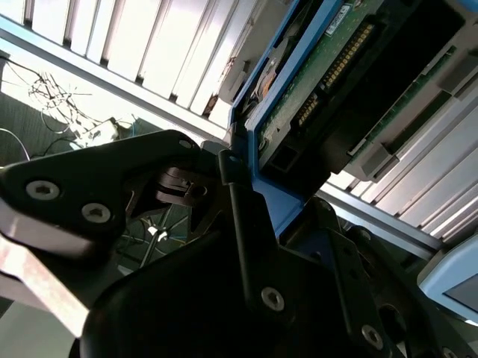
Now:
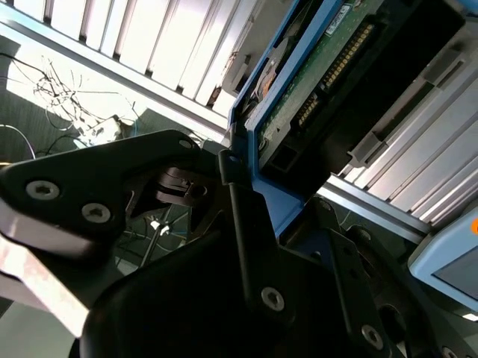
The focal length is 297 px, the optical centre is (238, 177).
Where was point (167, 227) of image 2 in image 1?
[165, 232]
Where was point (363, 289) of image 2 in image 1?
on the gripper
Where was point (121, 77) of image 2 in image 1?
[109, 84]
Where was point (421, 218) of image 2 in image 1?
[432, 233]
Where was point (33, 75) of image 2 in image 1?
[28, 77]
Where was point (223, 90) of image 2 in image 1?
[220, 99]
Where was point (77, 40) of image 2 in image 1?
[61, 45]
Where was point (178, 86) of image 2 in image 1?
[172, 95]
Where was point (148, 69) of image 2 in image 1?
[138, 76]
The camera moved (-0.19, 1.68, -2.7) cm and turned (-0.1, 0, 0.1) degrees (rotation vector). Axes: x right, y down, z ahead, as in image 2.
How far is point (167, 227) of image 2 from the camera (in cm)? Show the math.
Match in image 1: (165, 232)
Lens distortion: small
Corrected for the turn = (165, 232) rotated by (0.1, 0, -0.1) degrees = (165, 232)
Shift in y = 232 − 227 = 5 px, too small to triangulate
Depth ≈ 114.6 cm
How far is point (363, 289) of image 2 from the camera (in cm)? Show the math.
Match in image 1: it moves with the camera, so can't triangulate
Depth ≈ 8.5 cm
